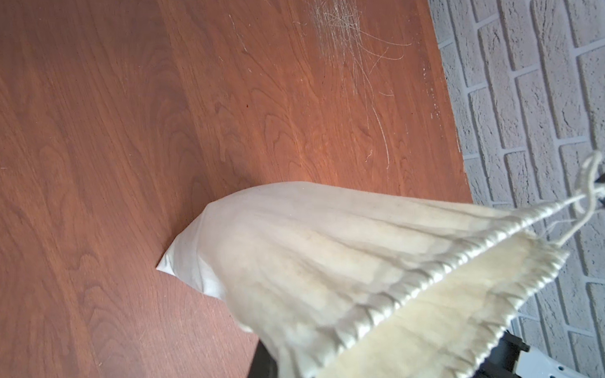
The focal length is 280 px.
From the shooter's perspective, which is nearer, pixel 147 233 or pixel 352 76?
pixel 147 233

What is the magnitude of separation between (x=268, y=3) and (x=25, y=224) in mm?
409

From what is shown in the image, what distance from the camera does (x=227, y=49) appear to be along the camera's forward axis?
380 mm

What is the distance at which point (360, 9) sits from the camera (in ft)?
1.725

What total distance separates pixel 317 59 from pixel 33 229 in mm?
432

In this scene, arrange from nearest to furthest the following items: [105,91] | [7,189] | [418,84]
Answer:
[7,189]
[105,91]
[418,84]

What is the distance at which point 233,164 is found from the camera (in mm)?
377

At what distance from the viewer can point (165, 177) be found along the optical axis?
0.329m

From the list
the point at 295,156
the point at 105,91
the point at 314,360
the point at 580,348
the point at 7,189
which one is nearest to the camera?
the point at 314,360

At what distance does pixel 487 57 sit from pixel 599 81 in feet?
0.598

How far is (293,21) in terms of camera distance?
0.443m

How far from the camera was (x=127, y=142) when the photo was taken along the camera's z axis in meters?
0.308

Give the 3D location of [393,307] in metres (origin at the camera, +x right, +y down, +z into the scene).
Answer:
(0.029, 0.036, 0.095)

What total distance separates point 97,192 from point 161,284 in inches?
4.84

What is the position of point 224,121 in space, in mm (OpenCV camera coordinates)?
(-109, -87, 373)

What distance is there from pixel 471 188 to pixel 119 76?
0.768 metres

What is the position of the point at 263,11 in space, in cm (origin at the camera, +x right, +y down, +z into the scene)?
(-6.1, -25.4, 41.3)

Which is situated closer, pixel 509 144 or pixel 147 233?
pixel 147 233

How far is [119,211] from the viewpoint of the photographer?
0.301 metres

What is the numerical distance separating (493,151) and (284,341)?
0.740 metres

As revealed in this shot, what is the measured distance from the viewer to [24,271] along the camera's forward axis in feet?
0.838

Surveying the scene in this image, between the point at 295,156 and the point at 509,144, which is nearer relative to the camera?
the point at 295,156

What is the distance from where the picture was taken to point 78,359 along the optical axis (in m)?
0.276
